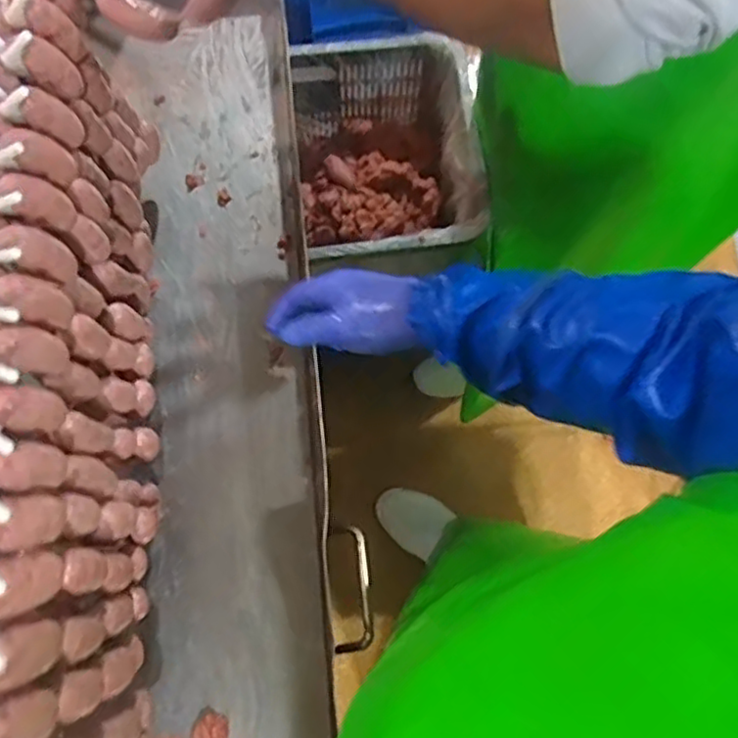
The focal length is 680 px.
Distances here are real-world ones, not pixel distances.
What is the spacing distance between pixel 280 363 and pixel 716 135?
480mm

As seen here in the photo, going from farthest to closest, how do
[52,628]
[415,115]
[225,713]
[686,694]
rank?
1. [415,115]
2. [225,713]
3. [52,628]
4. [686,694]

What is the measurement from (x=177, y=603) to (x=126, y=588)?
12.0 cm

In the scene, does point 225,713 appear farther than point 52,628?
Yes

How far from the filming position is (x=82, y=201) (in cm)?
54.7

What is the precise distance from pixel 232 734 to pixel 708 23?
676 mm

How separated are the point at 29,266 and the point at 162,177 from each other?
38.8 cm

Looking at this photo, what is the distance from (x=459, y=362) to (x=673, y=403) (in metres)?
0.168

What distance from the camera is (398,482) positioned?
4.401ft

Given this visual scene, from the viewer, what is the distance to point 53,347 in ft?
1.570

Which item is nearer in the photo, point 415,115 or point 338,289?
point 338,289

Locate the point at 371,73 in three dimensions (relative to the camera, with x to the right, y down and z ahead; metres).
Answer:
(0.004, -0.488, 1.122)

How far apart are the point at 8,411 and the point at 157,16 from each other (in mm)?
347

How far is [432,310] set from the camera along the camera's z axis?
0.499 m

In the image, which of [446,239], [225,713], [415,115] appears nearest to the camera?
[225,713]

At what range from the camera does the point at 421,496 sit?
131.2 cm

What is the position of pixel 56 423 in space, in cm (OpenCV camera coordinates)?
(-21.1, 3.7, 45.8)

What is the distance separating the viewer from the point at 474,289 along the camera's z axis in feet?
1.580

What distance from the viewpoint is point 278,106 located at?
84.4cm

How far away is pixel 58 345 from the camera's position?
484mm

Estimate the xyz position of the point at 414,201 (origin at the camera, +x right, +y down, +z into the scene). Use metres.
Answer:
(0.075, -0.277, 1.121)

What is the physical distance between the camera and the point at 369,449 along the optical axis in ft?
4.375

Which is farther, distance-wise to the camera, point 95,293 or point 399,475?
point 399,475
